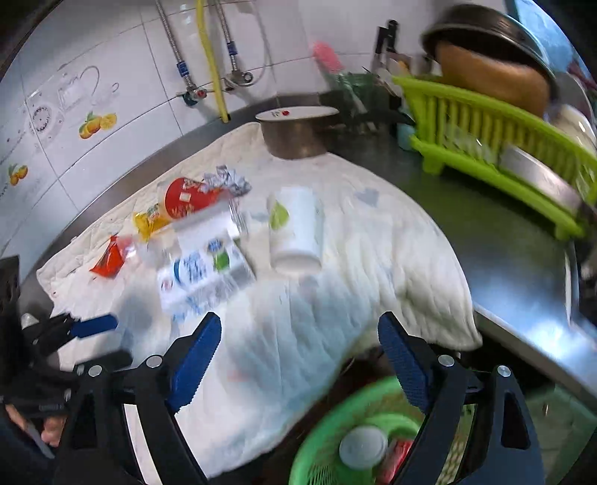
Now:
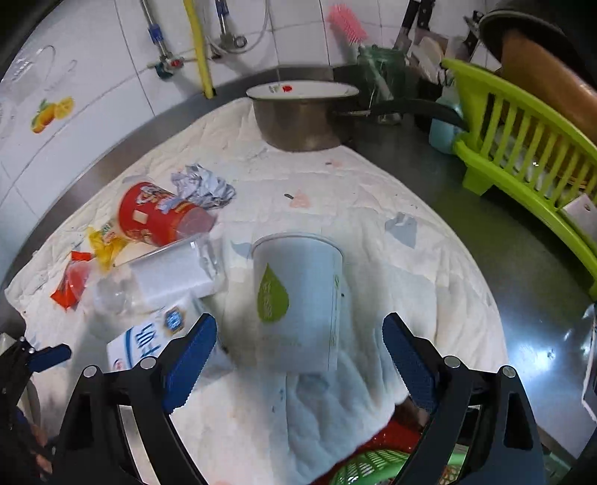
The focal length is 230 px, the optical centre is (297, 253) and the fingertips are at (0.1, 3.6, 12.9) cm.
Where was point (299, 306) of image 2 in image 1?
[295, 218]
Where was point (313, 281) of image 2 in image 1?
[302, 207]
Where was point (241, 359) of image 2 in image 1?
[259, 276]
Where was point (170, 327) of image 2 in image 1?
[212, 250]
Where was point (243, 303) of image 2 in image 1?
[260, 246]
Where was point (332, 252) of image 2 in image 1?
[314, 195]
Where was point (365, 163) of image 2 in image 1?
[344, 162]
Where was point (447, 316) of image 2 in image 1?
[401, 241]
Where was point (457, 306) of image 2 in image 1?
[408, 235]
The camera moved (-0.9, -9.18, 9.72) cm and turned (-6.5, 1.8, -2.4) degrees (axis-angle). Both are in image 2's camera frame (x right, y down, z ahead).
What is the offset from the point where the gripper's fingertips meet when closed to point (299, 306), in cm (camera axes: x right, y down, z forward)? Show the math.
Match in image 1: (295, 218)
Lens distortion: small
Without the rotation = (295, 218) rotated by (6.5, -1.8, 2.4) degrees = (290, 190)
Disparity in y = 190 − 306 = -116 px
Pixels from centre = 190 − 253 = -63 px
Depth = (focal length × move down − pixels from centre × move ahead) ÷ disparity = (230 × (-9.18) − (-63) × 9.72) ÷ (-116) = (-2111.4 − (-612.36)) ÷ (-116) = -1499.04 ÷ (-116) = 12.9 cm
Right of the camera = (x − centre x) × depth ÷ focal length = (299 − 297) × 12.9 ÷ 230 = 0.1 cm
Down from the camera = (y − centre y) × depth ÷ focal length = (306 − 253) × 12.9 ÷ 230 = 3.0 cm
Offset = (right, down, depth) − fingertips = (0.1, 3.0, 12.9) − (0.1, 3.6, 12.9) = (0.0, -0.6, 0.0) cm
Between the fingers? yes
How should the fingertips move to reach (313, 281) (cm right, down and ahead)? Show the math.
Match in image 1: (302, 207)
Lens distortion: small
Without the rotation = (302, 207) rotated by (6.5, -1.8, 2.4) degrees = (297, 179)
Disparity in y = 179 − 281 = -102 px
Pixels from centre = 179 − 253 = -74 px
Depth = (focal length × move down − pixels from centre × move ahead) ÷ disparity = (230 × (-9.18) − (-74) × 9.72) ÷ (-102) = (-2111.4 − (-719.28)) ÷ (-102) = -1392.12 ÷ (-102) = 13.6 cm
Right of the camera = (x − centre x) × depth ÷ focal length = (313 − 297) × 13.6 ÷ 230 = 0.9 cm
Down from the camera = (y − centre y) × depth ÷ focal length = (281 − 253) × 13.6 ÷ 230 = 1.7 cm
Offset = (right, down, depth) − fingertips = (0.9, 1.7, 13.6) − (0.1, 3.6, 12.9) = (0.8, -1.9, 0.7) cm
Between the fingers? maybe
